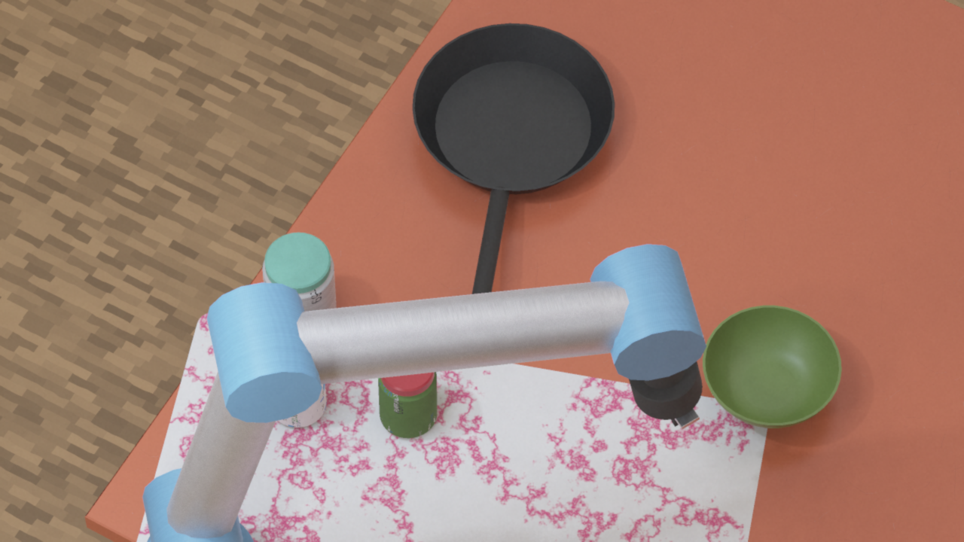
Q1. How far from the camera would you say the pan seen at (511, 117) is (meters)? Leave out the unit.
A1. 4.16

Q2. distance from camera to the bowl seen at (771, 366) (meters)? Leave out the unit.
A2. 3.98

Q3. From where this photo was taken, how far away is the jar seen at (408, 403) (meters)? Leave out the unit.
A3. 3.86

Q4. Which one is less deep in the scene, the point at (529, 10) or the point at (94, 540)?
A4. point at (529, 10)

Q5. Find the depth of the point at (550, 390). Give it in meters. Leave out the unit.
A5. 3.97

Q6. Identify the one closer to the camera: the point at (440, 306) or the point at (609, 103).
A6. point at (440, 306)

